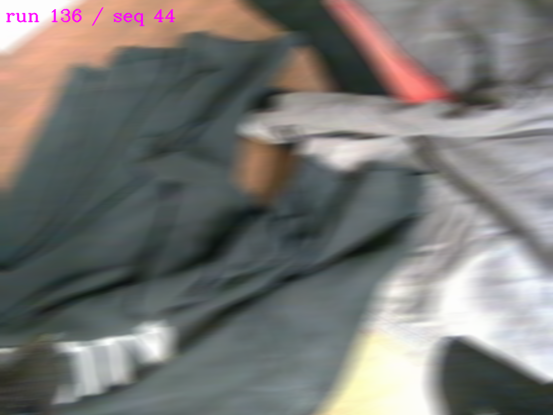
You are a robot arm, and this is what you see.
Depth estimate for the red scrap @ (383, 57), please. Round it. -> 39 centimeters
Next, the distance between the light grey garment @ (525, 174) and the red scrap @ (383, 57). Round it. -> 17 centimeters
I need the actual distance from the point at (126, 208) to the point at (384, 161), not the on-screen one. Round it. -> 26 centimeters
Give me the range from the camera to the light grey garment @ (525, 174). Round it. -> 33 centimeters
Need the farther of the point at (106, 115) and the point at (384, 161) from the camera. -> The point at (106, 115)
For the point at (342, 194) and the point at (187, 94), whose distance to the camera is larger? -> The point at (187, 94)
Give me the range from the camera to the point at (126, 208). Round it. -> 40 centimeters
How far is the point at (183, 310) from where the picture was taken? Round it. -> 38 centimeters
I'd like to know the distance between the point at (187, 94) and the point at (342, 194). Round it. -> 20 centimeters
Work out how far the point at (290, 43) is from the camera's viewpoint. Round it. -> 40 centimeters
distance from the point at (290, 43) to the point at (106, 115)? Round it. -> 21 centimeters
